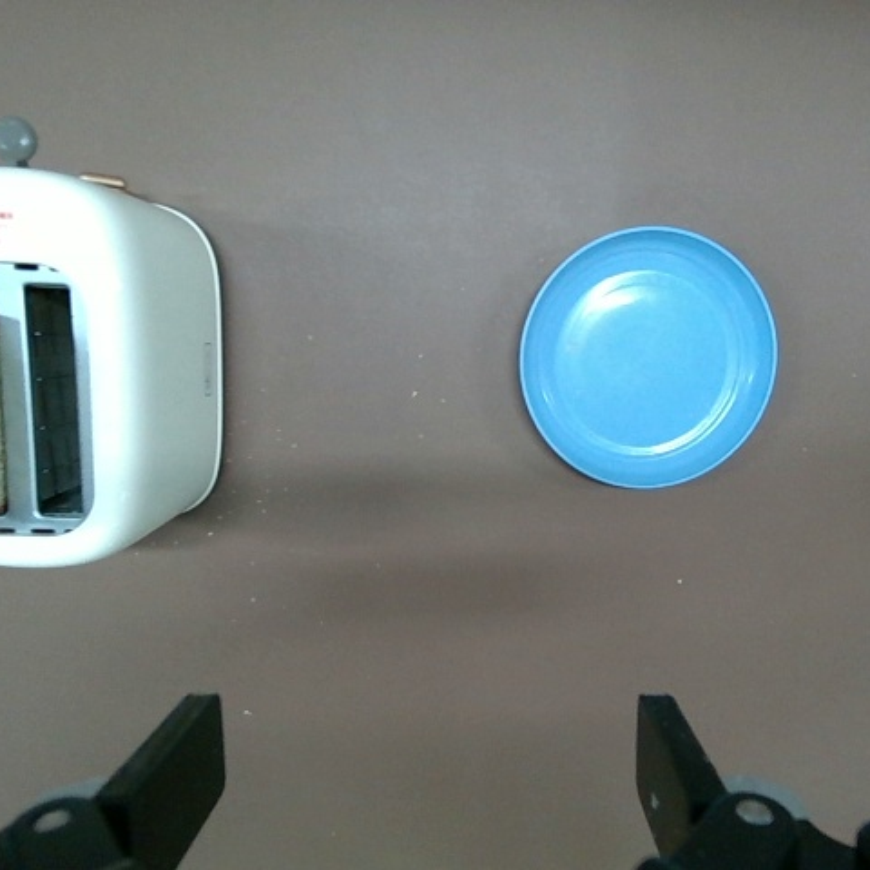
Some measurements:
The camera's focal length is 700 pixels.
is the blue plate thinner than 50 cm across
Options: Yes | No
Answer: Yes
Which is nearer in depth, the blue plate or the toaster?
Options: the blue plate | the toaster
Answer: the toaster
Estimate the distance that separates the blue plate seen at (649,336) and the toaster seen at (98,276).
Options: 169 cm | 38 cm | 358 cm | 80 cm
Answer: 38 cm
